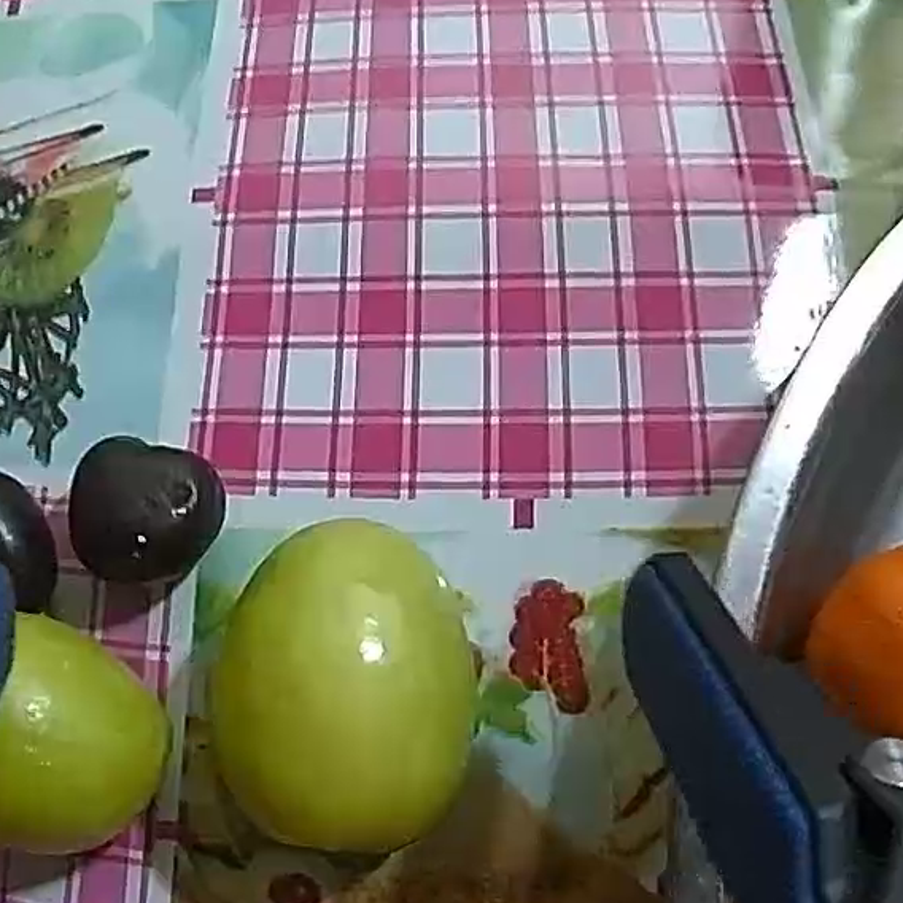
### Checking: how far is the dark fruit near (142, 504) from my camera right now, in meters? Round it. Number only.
0.15

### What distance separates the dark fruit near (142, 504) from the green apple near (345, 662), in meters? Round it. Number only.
0.05

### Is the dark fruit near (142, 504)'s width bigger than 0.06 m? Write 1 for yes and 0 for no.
0

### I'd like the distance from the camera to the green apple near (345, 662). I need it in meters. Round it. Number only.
0.12

